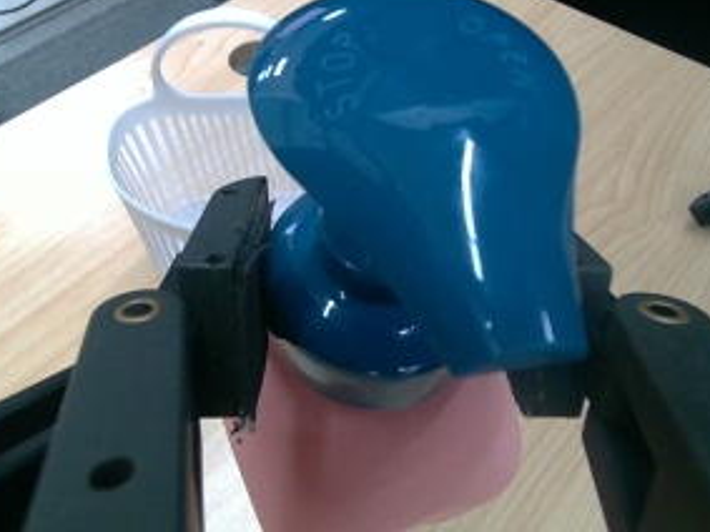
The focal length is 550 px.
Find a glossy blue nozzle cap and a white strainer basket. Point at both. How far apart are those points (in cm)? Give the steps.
Glossy blue nozzle cap: at (412, 89), depth ≈ 6.5 cm
White strainer basket: at (186, 146), depth ≈ 31.8 cm
Difference in the image plane ≈ 10.2 cm
Depth difference = 31.8 − 6.5 = 25.3 cm
Total distance = √(difference in the image plane² + depth difference²) = √(10.2² + 25.3²) = 27.3 cm
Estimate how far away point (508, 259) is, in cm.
6.1
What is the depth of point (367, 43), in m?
0.068
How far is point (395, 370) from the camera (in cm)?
8.8
